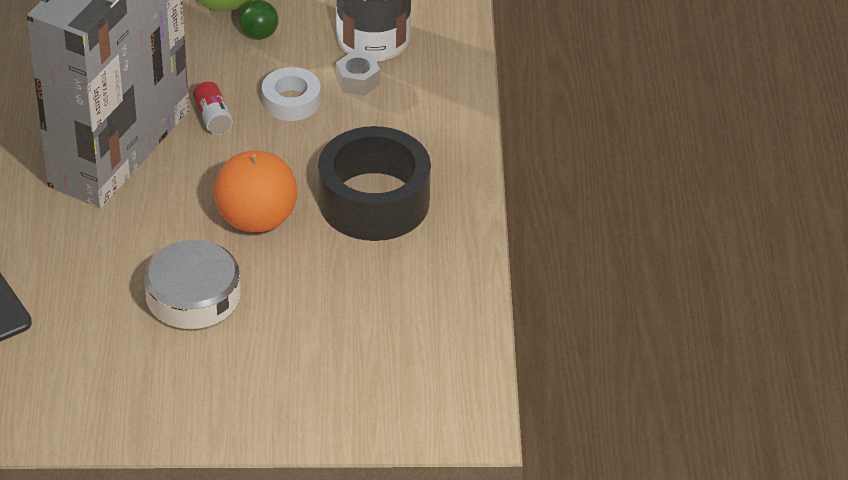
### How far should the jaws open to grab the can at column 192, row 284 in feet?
About 0.3 ft

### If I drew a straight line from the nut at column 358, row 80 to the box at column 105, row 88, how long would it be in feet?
About 0.9 ft

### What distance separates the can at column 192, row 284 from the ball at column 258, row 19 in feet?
About 1.2 ft

